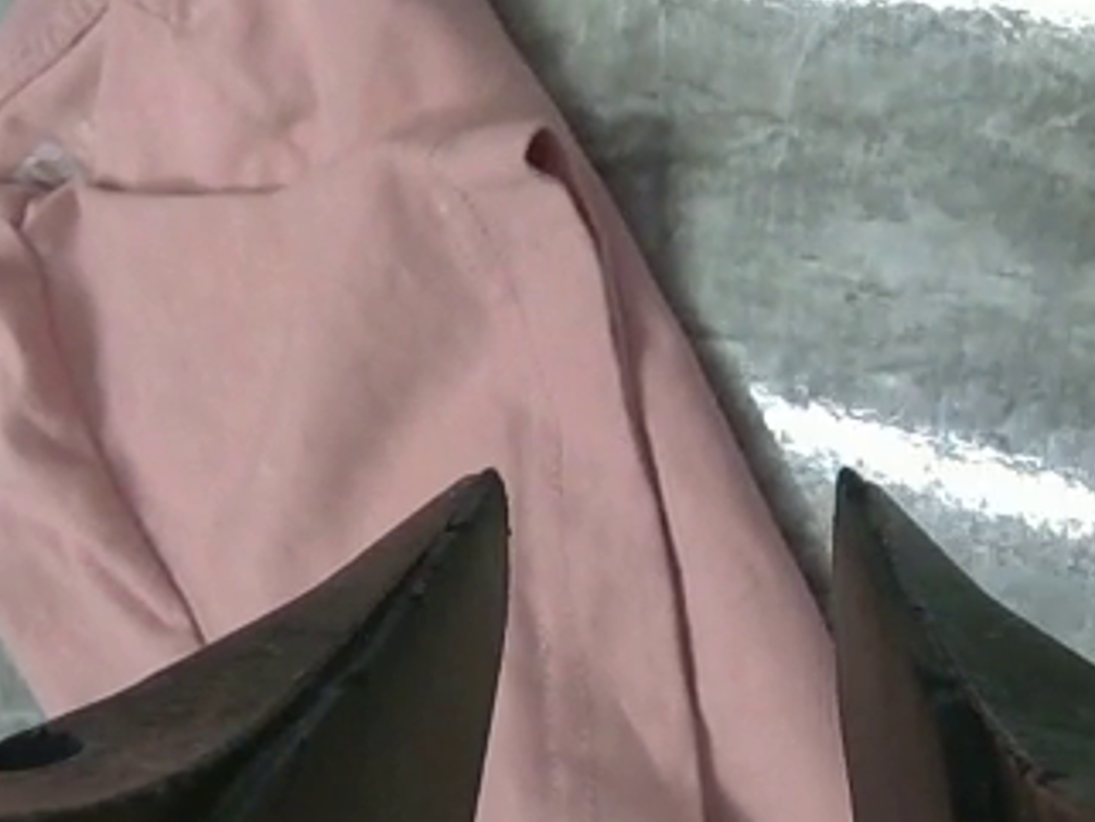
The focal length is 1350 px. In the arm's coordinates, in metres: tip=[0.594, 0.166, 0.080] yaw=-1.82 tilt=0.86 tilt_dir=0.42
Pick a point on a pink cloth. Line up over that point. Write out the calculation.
Pink cloth: pixel (250, 254)
Spot straight below the gripper: (913, 393)
Offset right in the picture ≈ -0.143 m
Offset up in the picture ≈ 0.007 m
Picture right, in the arm's axes = (cos(yaw), sin(yaw)) = (cos(-1.82), sin(-1.82)) = (-0.247, -0.969)
Picture up, in the arm's axes = (-sin(yaw), cos(yaw)) = (0.969, -0.247)
Move = offset right × picture right + offset up × picture up = -0.143 × (-0.247, -0.969) + 0.007 × (0.969, -0.247) = (0.042, 0.137) m
Target = tip + move = (0.594, 0.166) + (0.042, 0.137) = (0.636, 0.303) m
Length of the move = √(0.042² + 0.137²) = 0.143 m
Lined up already (within 0.02 m)? 0.143 ≥ 0.02, so no
